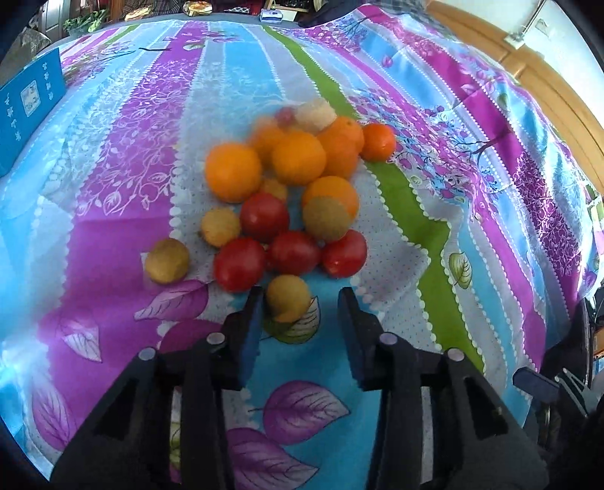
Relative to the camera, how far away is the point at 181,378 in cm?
6.1

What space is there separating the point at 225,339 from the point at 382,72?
68.2 centimetres

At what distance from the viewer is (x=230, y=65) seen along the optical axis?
0.264 metres

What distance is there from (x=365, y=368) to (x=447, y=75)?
2.114 feet

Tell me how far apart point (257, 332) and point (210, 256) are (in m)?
0.052

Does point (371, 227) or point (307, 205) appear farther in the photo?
point (371, 227)

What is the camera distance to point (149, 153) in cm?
14.3

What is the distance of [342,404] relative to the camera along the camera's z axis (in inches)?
3.83

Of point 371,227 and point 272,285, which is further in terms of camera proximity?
point 371,227

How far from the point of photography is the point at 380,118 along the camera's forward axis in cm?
29.3

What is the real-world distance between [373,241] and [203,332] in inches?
4.98

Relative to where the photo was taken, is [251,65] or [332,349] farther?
[251,65]

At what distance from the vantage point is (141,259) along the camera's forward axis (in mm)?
108

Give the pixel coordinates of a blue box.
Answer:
(28, 109)

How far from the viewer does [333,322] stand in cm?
12.3

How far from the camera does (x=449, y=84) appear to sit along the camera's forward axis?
1.242 ft

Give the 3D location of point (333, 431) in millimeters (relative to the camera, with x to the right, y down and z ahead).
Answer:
(18, 97, 87)

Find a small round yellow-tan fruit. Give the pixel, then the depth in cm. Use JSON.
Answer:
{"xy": [288, 302], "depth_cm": 10.9}

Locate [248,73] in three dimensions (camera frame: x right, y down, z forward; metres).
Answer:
(-0.071, -0.235, 0.261)
